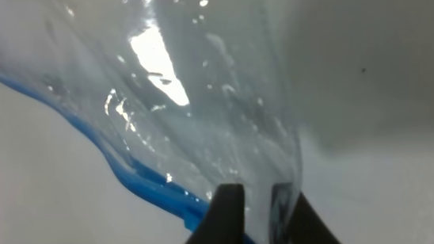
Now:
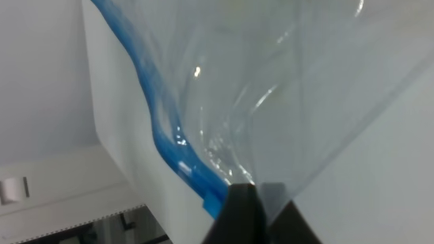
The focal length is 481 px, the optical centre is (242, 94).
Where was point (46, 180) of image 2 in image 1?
out of view
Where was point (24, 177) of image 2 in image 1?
out of view
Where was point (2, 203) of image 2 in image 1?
out of view
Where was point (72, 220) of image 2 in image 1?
out of view
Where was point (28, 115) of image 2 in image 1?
out of view
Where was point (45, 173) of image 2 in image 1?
out of view
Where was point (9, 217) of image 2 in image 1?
out of view
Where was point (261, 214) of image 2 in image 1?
on the gripper
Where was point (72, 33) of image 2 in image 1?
out of view
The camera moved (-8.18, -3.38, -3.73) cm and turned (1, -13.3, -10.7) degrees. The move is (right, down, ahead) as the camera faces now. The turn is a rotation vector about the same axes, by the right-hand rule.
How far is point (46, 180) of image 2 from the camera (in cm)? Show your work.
Same point in image 1: out of view, so can't triangulate
Depth ≈ 130.0 cm
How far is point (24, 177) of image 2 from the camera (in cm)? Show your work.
Same point in image 1: out of view, so can't triangulate
Depth ≈ 127.0 cm
